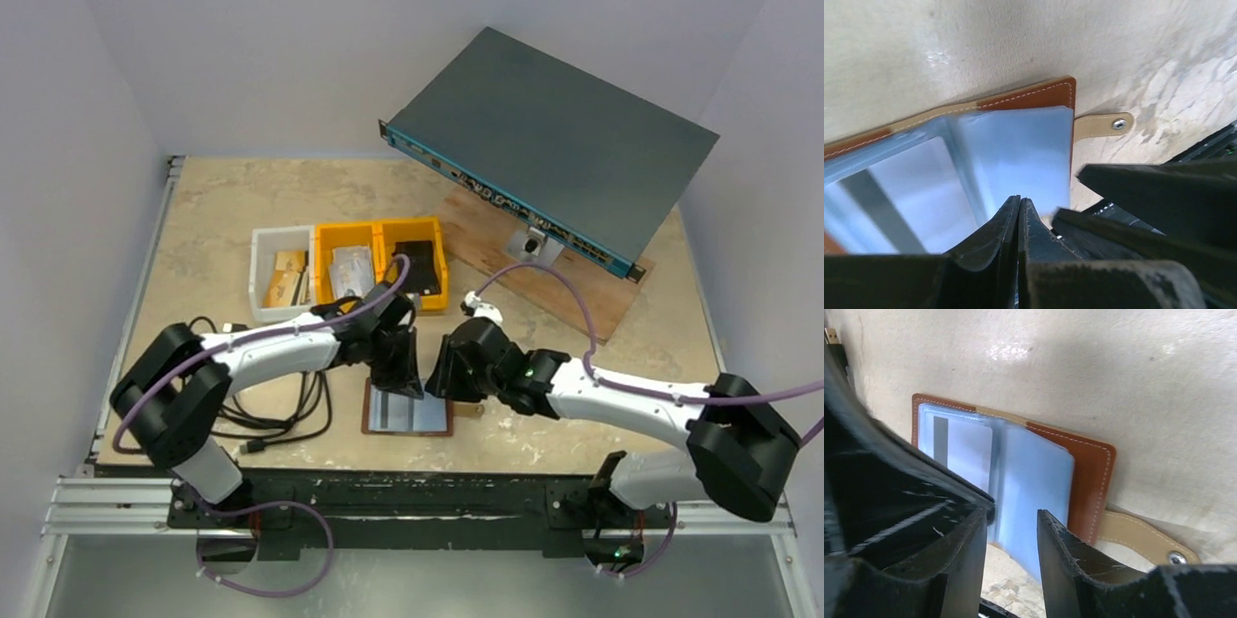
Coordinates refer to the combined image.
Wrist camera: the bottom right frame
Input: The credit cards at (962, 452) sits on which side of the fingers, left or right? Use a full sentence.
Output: In this image, the credit cards at (962, 452) sits on the gripper's left.
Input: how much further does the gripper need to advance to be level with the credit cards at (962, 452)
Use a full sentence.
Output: Measured along the approach axis, the fingertips are short of the credit cards at (962, 452) by 2.8 in.
